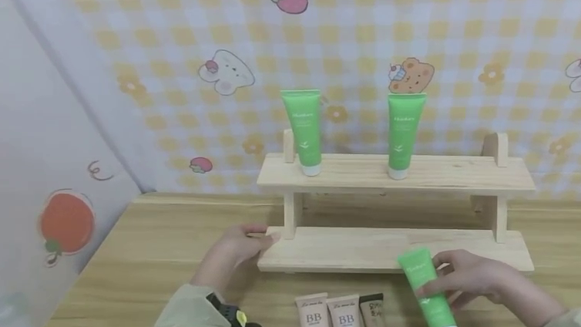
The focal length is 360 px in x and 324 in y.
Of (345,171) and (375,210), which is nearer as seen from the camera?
(345,171)

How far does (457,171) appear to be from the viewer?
1.599ft

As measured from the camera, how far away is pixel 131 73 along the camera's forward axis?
22.62 inches

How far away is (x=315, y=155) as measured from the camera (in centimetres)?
49.7

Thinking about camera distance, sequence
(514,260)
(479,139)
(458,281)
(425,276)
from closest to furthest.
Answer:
(458,281) → (425,276) → (514,260) → (479,139)

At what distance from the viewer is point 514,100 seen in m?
0.493

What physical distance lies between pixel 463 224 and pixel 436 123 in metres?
0.189

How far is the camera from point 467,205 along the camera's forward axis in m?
0.596

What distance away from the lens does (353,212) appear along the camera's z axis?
0.614 metres

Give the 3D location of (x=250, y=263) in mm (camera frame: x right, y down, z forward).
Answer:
(-61, 173, 571)

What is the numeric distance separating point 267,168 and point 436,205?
11.90 inches

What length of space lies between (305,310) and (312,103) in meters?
0.302

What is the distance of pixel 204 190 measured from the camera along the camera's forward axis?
2.340 ft

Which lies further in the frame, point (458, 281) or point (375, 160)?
point (375, 160)

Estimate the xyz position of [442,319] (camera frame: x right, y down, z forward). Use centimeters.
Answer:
(16.5, 19.1, 35.6)

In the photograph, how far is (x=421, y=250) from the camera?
0.424 m

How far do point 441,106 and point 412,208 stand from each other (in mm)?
200

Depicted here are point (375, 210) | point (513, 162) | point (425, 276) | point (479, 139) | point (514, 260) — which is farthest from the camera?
point (375, 210)

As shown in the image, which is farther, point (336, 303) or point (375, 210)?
point (375, 210)

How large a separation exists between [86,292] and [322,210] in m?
0.364

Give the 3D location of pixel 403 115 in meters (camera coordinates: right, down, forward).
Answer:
(0.135, -0.066, 0.423)

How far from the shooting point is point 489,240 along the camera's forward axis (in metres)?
0.478

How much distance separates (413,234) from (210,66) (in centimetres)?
39.1
